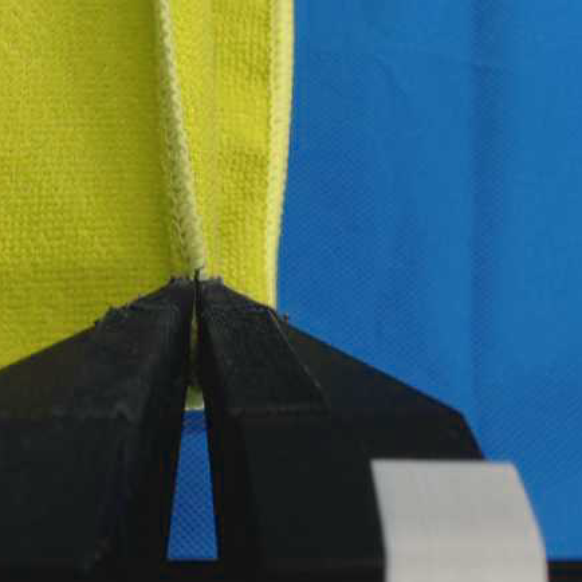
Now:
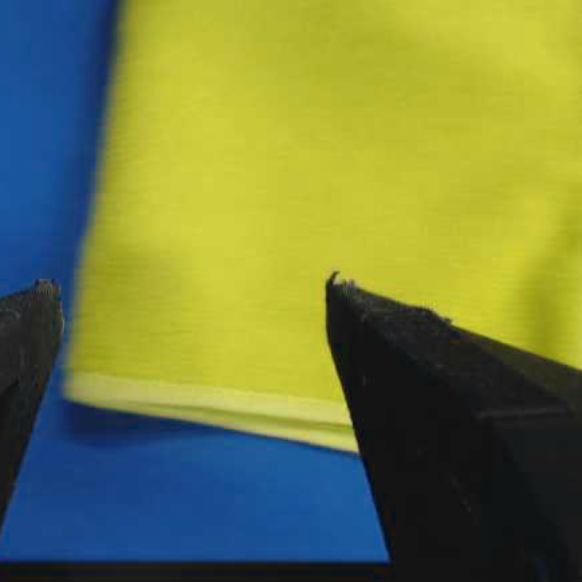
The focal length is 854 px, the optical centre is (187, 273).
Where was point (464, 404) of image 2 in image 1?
on the gripper
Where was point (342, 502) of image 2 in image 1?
hidden
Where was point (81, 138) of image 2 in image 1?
out of view
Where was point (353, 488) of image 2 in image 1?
hidden
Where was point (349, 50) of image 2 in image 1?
out of view
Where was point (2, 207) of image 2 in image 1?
out of view
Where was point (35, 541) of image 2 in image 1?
out of view
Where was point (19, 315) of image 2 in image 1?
on the gripper
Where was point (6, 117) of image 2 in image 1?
out of view
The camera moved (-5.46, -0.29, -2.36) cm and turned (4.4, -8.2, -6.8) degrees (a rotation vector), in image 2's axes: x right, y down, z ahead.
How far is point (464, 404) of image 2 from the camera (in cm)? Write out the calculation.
Match in image 1: it moves with the camera, so can't triangulate
Depth by eye: about 9.9 cm
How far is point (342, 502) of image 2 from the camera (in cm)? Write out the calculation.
Match in image 1: hidden, so can't triangulate
Depth by eye: about 21.6 cm
